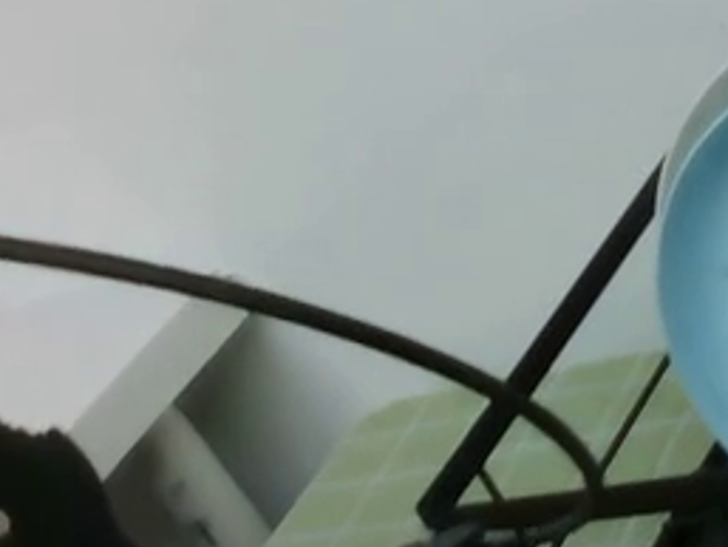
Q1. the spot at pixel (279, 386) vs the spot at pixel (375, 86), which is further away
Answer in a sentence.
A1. Of the two, the spot at pixel (279, 386) and the spot at pixel (375, 86), the farther is the spot at pixel (279, 386).

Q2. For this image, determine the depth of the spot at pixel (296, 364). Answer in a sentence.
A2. The estimated depth of the spot at pixel (296, 364) from the camera is 41.6in.

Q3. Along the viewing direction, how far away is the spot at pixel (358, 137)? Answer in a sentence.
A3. The z-distance from the camera to the spot at pixel (358, 137) is 36.0in.

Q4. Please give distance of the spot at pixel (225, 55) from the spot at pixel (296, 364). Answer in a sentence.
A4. The distance of the spot at pixel (225, 55) from the spot at pixel (296, 364) is about 8.4in.

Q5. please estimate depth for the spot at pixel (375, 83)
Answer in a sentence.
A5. The estimated depth of the spot at pixel (375, 83) from the camera is 34.8in.

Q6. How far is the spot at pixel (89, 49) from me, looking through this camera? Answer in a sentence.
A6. From the lens, the spot at pixel (89, 49) is about 38.4in away.

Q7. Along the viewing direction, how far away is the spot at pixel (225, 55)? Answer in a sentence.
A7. The estimated depth of the spot at pixel (225, 55) from the camera is 36.5in.

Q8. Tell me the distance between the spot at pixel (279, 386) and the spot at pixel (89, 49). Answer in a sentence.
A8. distance from the spot at pixel (279, 386) to the spot at pixel (89, 49) is roughly 9.3in

